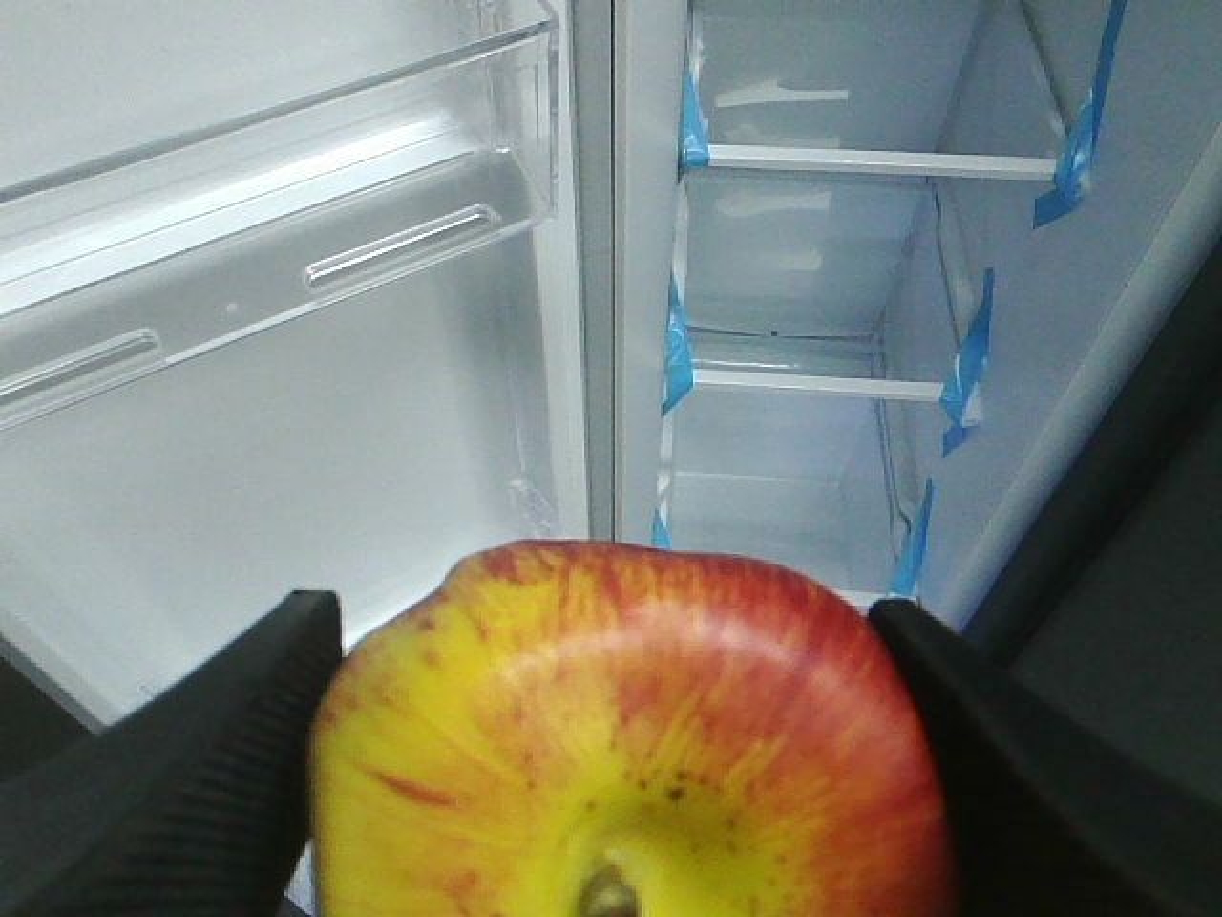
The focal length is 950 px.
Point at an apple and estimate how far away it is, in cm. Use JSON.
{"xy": [600, 730], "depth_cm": 9.0}
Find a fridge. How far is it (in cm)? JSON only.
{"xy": [422, 214], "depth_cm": 34.1}
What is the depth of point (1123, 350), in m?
0.572
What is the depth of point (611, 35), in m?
0.419
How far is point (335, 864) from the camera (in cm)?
8.9
